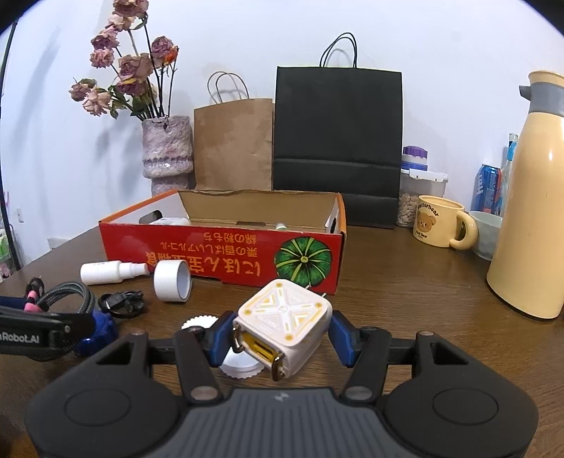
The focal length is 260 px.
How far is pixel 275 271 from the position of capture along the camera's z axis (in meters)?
0.281

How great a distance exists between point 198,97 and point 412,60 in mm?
555

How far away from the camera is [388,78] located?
39.5cm

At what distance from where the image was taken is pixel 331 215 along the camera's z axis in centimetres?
46.4

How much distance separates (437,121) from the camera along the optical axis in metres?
0.496

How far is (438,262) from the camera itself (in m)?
0.361

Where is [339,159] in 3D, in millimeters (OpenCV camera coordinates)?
(110, -185, 480)

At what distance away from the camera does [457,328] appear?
21.8 cm

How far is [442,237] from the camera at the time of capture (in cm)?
41.0

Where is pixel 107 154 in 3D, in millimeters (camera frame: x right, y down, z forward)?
(-596, -336, 694)

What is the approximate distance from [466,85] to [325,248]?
619mm

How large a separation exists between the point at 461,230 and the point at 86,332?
557 millimetres

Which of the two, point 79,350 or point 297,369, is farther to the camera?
point 79,350

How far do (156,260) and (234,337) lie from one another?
23.4cm

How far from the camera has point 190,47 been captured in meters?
0.519

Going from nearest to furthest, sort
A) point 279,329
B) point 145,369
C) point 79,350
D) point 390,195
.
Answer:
point 145,369 → point 279,329 → point 79,350 → point 390,195

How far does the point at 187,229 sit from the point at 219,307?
0.306ft

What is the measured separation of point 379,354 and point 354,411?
2.9 centimetres

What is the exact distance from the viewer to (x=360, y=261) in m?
0.366

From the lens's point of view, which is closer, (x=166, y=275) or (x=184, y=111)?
(x=166, y=275)

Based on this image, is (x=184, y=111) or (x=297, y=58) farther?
(x=184, y=111)

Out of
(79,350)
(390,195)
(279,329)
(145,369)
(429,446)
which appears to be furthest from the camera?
(390,195)

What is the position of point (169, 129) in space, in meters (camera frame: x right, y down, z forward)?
(-0.266, -0.290, 0.516)
